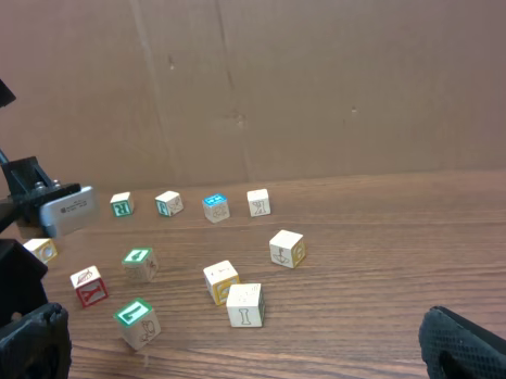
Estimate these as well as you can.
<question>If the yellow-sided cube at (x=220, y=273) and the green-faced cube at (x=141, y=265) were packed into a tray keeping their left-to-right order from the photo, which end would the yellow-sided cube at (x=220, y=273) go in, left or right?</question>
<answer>right</answer>
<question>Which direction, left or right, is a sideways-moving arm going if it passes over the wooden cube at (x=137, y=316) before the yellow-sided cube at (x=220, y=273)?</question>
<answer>right</answer>
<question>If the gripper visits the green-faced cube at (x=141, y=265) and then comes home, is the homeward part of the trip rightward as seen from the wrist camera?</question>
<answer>yes</answer>
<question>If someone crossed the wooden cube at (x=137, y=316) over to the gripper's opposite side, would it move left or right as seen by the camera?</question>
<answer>right</answer>
